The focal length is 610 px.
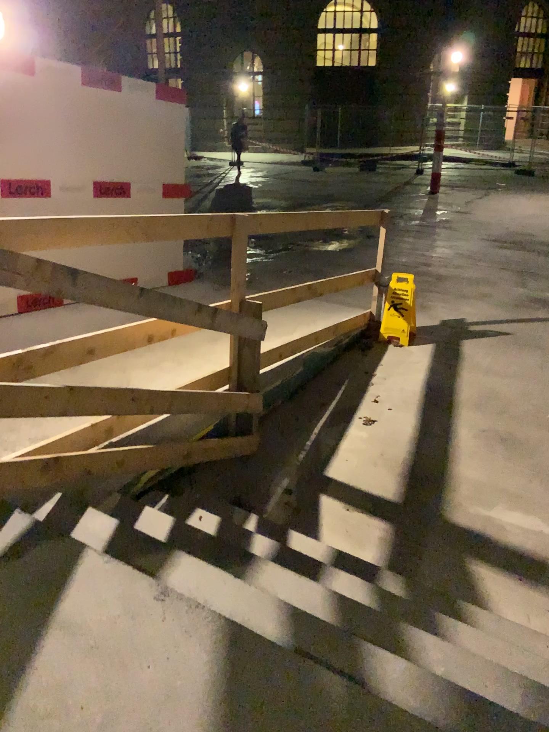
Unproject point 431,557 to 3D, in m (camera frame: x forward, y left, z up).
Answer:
(3.09, -0.81, -1.02)

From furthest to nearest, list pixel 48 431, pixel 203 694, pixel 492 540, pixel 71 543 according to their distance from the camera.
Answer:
pixel 492 540 → pixel 48 431 → pixel 71 543 → pixel 203 694

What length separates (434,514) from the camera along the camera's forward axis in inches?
135

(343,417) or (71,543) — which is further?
(343,417)

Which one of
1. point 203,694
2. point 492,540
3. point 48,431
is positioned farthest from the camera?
point 492,540

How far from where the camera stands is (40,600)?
1.77 m

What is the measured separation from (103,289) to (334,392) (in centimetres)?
260

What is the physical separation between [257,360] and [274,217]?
38.5 inches

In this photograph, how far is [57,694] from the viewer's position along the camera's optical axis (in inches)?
58.9

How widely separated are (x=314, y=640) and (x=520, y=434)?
2.80 meters

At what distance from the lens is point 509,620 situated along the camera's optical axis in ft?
8.59

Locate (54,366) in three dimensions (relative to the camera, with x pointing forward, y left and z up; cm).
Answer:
(306, 111, -4)

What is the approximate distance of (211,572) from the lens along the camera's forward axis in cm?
216

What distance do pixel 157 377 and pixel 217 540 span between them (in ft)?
5.14

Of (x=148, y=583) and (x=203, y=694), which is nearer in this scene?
(x=203, y=694)

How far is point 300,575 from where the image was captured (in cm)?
241

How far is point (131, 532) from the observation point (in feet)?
7.64

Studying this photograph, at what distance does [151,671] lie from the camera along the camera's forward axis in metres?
1.55

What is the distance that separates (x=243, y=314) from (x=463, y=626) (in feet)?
6.74

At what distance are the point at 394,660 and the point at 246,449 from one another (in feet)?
7.00

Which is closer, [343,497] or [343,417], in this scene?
[343,497]

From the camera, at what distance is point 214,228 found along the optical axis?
11.0 ft

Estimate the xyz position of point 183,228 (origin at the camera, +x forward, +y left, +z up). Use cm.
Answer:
(313, 47, 67)
